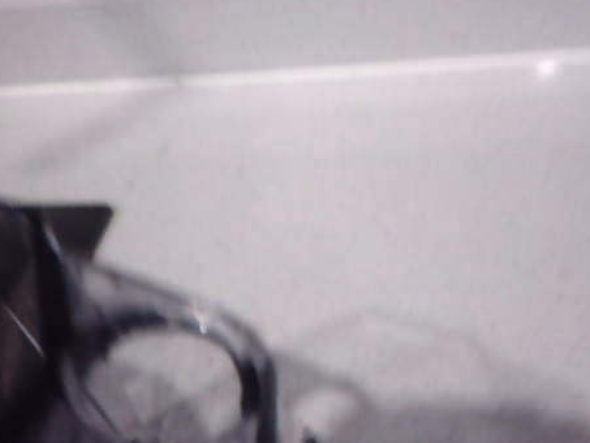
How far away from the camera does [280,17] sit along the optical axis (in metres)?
0.308

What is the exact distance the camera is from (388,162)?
0.862 ft

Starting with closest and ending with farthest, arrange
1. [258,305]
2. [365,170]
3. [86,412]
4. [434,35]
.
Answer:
[86,412] < [258,305] < [365,170] < [434,35]

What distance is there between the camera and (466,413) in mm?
172

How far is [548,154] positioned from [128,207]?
18.2 cm

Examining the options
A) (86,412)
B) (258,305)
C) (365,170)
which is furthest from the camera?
(365,170)

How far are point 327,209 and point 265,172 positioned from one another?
0.132 ft

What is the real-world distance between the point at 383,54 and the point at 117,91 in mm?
153

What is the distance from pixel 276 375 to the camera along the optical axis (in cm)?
18.9

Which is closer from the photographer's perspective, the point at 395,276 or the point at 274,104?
the point at 395,276

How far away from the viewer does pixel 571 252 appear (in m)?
0.212

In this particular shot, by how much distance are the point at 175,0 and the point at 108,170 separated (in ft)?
0.320

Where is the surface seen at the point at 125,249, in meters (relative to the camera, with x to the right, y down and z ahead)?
(-0.070, 0.012, 0.242)

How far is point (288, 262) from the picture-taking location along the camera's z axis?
0.225m

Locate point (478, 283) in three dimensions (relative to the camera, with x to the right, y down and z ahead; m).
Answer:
(0.063, 0.021, 0.206)

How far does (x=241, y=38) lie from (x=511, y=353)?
0.706 ft

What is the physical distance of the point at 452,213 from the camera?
0.767ft

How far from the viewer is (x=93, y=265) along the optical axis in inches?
9.29

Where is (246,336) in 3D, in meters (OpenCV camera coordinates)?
(-0.016, 0.039, 0.202)

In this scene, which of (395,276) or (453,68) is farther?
(453,68)

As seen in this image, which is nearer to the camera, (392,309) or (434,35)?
(392,309)

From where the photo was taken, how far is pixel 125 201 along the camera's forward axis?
26.6cm

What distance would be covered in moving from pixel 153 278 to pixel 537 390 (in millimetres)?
139
